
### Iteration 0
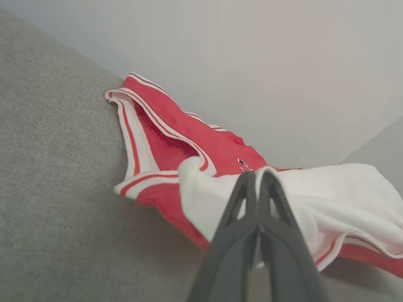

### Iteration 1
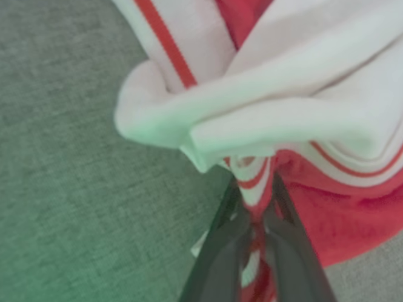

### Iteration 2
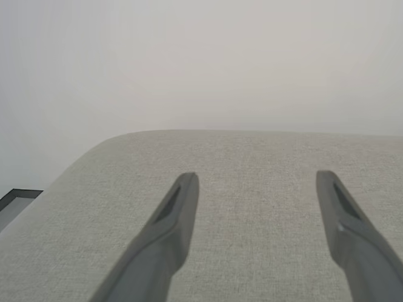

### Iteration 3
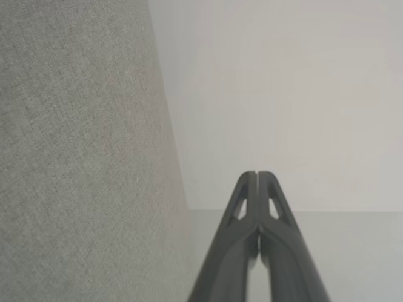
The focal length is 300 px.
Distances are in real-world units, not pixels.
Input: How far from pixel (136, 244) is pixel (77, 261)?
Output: 8.9 centimeters
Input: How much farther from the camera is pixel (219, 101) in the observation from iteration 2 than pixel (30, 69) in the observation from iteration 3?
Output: 52.9 centimeters
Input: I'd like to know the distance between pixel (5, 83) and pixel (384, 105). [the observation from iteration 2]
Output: 92.7 centimeters
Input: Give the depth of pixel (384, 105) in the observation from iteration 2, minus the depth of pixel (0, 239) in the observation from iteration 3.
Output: 44.0 centimeters
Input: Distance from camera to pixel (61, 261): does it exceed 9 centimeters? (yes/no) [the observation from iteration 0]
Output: yes
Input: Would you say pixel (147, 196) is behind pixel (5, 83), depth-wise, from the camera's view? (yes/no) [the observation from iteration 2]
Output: no
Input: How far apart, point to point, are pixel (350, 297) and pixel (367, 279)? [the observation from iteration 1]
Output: 1.0 centimeters
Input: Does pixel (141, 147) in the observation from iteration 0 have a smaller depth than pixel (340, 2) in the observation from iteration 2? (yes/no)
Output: yes
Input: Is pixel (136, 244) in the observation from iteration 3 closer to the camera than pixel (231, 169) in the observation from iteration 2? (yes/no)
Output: yes
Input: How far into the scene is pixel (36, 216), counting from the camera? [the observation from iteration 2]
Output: 37.9 centimeters
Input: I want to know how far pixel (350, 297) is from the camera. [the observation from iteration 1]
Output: 11.3 centimeters
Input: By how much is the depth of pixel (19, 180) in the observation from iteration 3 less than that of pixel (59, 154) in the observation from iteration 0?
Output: 3.7 centimeters
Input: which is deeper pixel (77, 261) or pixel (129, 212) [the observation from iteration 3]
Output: pixel (129, 212)
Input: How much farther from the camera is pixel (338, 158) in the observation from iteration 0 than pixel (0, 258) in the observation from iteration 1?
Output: 59.0 centimeters
